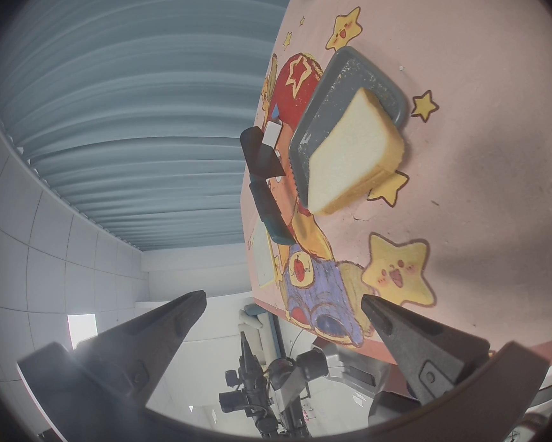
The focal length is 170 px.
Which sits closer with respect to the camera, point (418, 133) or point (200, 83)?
point (418, 133)

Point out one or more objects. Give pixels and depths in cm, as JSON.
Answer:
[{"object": "teal-handled knife", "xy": [268, 206], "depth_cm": 23.1}, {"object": "grey tray", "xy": [354, 79], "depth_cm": 10.8}]

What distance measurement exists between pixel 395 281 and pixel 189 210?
226.8 centimetres

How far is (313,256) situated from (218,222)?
8.186 feet

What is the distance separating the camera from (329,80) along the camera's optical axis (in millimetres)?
132

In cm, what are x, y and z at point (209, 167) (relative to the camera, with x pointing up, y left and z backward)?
(46.2, 57.9, -134.9)

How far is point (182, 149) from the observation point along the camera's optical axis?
1.097 metres

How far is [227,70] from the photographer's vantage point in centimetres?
66.0

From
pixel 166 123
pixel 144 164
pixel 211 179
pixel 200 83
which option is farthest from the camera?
pixel 211 179

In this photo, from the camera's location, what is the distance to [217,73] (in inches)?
26.02

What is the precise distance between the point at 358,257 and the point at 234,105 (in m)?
1.082

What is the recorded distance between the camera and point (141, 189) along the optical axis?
4.579ft

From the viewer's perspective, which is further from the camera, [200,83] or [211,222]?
[211,222]

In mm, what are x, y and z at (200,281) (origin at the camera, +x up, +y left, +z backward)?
(-1370, 1716, -3492)

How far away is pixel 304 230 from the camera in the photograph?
236 millimetres

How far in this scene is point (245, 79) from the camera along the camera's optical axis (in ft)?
2.390

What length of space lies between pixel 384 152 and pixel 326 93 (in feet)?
0.402

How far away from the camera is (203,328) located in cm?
308.4
